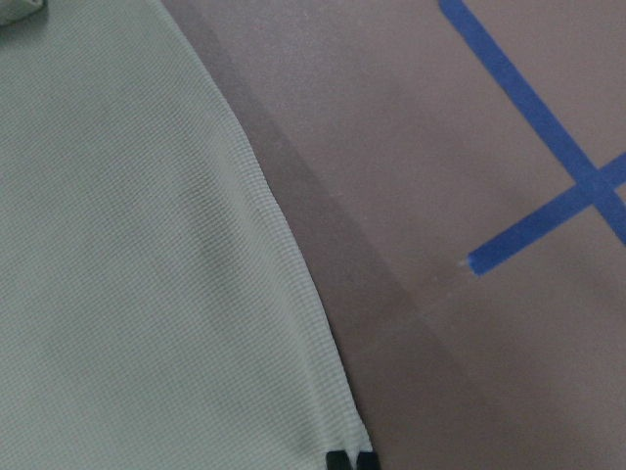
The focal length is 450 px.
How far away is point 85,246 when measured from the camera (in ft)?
0.676

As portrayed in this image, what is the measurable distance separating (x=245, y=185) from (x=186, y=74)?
6.4 centimetres

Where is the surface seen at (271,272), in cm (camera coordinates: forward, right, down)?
(18.7, -1.8, 1.6)

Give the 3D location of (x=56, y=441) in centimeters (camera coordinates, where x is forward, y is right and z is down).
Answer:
(19.5, -11.2, 9.0)

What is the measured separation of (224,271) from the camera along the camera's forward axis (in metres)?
0.194

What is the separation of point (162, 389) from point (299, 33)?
168mm

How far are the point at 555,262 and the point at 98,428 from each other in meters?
0.202

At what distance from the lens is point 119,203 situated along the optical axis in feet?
0.679

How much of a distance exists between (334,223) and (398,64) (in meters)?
0.076

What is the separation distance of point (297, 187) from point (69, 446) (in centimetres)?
14.9

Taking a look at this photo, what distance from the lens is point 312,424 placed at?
0.573 feet

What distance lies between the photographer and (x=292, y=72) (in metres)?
0.206

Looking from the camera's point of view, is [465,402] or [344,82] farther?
[344,82]

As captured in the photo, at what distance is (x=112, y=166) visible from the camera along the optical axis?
21.1cm

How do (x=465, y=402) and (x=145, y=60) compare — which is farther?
(x=145, y=60)

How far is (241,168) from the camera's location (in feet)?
0.642

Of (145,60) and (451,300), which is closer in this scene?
(451,300)

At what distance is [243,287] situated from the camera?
0.191 m

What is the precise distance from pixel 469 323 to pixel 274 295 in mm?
79

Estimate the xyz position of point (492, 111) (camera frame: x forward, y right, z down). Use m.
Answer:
(0.191, 0.075, -0.052)

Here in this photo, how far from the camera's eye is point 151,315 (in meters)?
0.196
